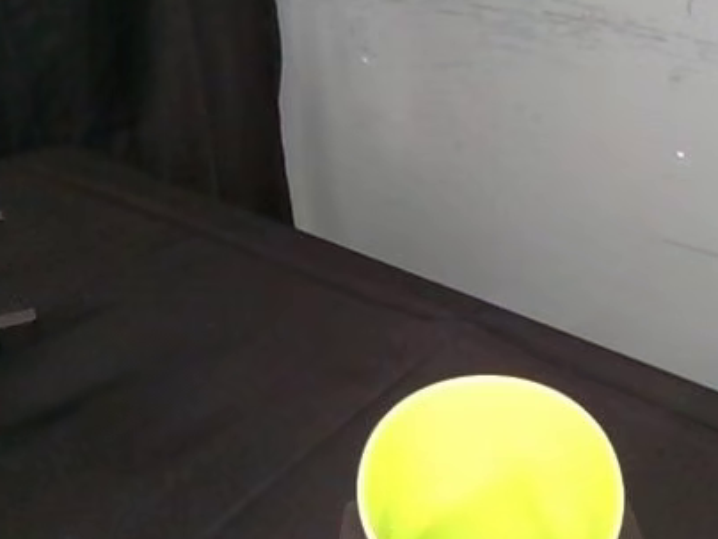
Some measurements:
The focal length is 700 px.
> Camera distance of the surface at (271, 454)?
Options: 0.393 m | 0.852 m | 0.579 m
0.393 m
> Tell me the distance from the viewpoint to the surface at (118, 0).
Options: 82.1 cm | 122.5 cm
82.1 cm
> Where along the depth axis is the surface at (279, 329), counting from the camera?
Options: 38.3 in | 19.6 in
19.6 in
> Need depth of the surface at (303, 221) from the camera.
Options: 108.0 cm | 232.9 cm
108.0 cm
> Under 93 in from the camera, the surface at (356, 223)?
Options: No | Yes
Yes
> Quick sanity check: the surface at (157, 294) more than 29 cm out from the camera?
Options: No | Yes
Yes
